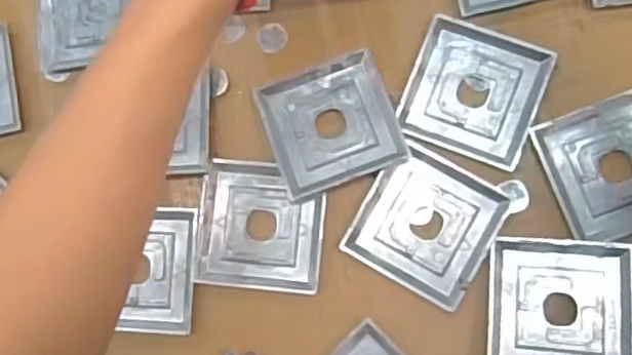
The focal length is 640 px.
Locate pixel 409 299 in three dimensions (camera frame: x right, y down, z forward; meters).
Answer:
(0.065, 0.084, 0.439)

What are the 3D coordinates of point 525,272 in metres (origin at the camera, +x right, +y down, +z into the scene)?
(0.141, 0.064, 0.426)

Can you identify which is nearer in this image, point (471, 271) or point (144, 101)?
point (144, 101)

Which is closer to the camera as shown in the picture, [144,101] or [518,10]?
[144,101]

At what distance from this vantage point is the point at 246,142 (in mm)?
467

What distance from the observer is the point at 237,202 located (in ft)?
1.512

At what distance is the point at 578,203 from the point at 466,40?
138 mm

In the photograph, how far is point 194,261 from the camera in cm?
46.0

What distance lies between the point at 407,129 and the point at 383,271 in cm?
10.1

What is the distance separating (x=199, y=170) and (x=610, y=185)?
0.941ft

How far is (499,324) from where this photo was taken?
0.423 m

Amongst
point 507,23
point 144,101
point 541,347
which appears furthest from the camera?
point 507,23

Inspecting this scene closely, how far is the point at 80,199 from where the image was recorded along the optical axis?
0.900 feet

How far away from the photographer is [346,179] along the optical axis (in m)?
0.446

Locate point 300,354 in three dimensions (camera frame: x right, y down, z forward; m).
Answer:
(-0.011, 0.125, 0.447)

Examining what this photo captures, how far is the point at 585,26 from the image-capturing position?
1.478 ft

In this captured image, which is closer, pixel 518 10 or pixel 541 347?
pixel 541 347

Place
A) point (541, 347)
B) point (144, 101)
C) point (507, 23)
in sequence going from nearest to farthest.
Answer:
point (144, 101) < point (541, 347) < point (507, 23)

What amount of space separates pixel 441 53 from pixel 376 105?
6.0 centimetres

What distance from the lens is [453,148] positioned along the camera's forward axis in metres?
0.447

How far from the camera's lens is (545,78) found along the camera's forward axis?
44.3cm

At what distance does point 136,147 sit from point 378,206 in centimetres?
20.4

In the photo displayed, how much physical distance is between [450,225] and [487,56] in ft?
0.401
